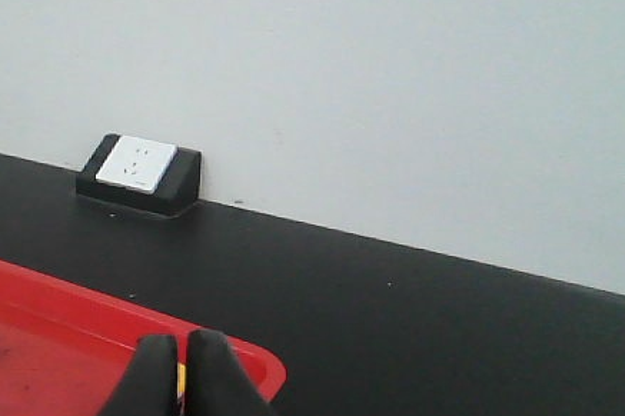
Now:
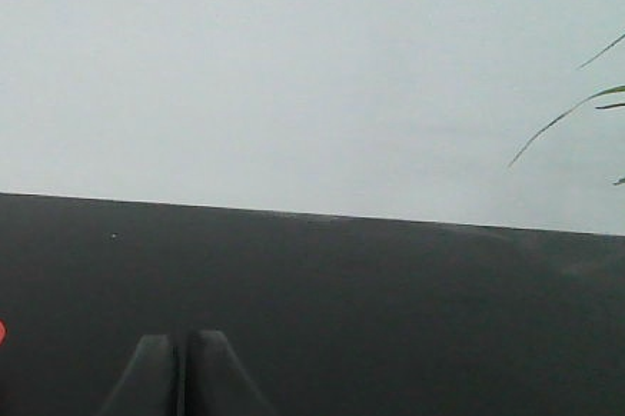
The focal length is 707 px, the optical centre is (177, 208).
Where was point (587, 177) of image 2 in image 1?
out of view
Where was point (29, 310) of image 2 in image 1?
[304, 350]
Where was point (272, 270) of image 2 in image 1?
[560, 355]
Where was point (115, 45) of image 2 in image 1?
[418, 91]
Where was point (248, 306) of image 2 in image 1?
[528, 392]
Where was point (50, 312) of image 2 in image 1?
[323, 356]
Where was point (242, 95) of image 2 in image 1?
[552, 155]
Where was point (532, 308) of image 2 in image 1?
out of view
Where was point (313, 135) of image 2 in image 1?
out of view
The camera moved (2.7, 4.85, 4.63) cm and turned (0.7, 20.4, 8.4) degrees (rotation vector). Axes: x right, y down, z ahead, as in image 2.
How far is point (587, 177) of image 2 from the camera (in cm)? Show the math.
In image 1: out of view, so can't triangulate
Depth ≈ 85.7 cm
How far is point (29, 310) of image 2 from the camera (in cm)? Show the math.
In image 1: (304, 350)
Lens distortion: small
Without the rotation = (304, 350) rotated by (-0.7, -20.4, -8.4) degrees = (71, 357)
Parallax in y = 357 − 310 = 47 px
Pixels from centre = 357 − 208 = 149 px
Depth = (focal length × move down − pixels from centre × move ahead) ÷ parallax = (707 × 4.85 − 149 × 4.63) ÷ 47 = (3428.95 − 689.87) ÷ 47 = 2739.08 ÷ 47 = 58.3 cm
